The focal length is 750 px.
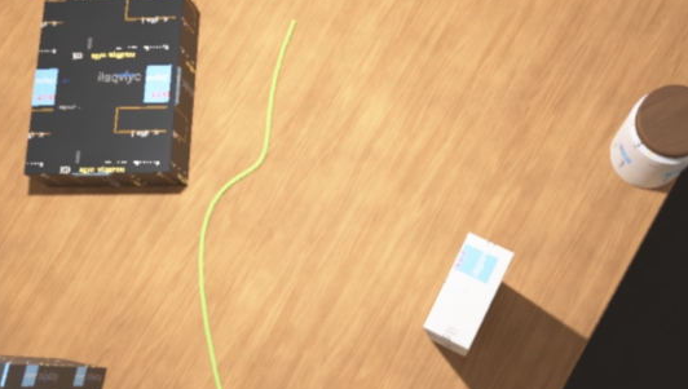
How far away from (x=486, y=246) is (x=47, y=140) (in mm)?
515

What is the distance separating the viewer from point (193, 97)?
89.8 cm

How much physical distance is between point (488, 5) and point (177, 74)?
36.6 cm

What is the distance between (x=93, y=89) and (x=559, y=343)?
0.58 meters

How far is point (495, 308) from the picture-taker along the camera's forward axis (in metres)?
0.79

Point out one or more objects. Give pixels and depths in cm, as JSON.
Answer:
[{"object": "box", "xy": [114, 91], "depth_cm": 85.2}, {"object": "jar", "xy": [662, 136], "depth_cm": 69.6}]

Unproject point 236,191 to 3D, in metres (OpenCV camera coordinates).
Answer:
(-0.125, -0.003, 0.865)

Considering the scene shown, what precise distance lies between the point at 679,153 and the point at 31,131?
68.6 cm

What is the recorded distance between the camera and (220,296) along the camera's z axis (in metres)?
0.84

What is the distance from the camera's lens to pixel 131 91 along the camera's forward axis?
2.786 ft

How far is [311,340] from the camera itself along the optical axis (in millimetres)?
811

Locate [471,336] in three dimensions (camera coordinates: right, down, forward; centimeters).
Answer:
(10.6, 11.9, 61.9)

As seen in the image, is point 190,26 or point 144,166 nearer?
point 144,166

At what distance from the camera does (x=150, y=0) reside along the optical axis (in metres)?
0.87

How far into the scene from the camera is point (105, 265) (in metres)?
0.87

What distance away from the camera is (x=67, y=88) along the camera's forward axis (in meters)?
0.86
